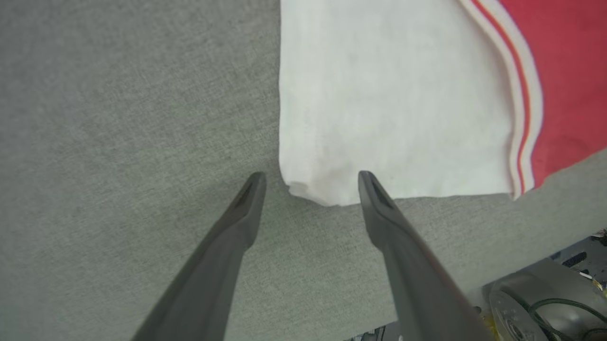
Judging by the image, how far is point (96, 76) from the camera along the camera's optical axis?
0.102m

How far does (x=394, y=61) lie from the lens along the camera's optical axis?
10.5 cm

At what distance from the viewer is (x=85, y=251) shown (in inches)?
4.95

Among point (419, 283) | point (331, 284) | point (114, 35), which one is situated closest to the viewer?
point (419, 283)

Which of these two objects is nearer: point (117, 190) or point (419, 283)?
point (419, 283)

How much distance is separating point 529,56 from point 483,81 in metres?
0.025

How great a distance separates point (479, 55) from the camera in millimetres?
106

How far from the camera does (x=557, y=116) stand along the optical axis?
0.385 feet

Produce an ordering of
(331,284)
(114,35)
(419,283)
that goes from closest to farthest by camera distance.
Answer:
(419,283) < (114,35) < (331,284)

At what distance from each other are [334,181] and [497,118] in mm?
89

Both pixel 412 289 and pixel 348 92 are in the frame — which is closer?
pixel 412 289

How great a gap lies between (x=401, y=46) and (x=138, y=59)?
4.66 inches

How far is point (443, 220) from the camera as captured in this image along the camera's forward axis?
13.3cm

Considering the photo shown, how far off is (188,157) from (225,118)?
1.08 inches

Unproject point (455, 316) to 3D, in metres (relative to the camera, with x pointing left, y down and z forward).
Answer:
(-0.034, 0.034, 0.050)

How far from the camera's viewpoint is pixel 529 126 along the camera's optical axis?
11.6 centimetres

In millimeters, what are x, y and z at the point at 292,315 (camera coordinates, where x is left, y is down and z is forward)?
(6, 99, 148)

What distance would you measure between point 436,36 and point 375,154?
60mm

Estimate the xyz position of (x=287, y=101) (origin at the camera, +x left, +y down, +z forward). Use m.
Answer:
(0.007, -0.029, 0.107)

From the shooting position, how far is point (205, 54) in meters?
0.101

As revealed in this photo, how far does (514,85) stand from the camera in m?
0.109

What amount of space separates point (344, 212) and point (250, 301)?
8.2 cm
